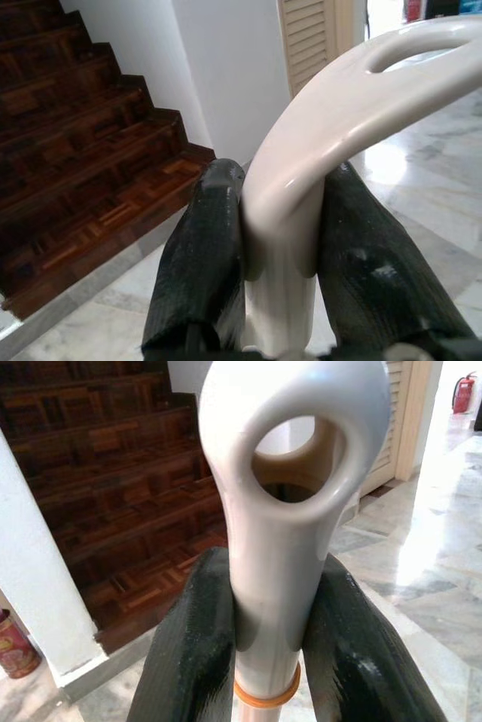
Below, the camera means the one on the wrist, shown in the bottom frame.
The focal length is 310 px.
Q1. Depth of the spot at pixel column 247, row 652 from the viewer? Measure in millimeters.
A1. ~83 millimeters.

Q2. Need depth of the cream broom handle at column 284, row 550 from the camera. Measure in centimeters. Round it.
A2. ~6 centimeters.

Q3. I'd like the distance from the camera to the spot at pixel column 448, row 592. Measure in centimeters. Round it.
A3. ~118 centimeters.

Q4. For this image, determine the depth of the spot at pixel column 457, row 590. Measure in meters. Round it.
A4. ~1.19 meters.

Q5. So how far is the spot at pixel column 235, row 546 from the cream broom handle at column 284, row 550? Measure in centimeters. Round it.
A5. ~1 centimeter.

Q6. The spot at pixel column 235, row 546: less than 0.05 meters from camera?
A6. No.

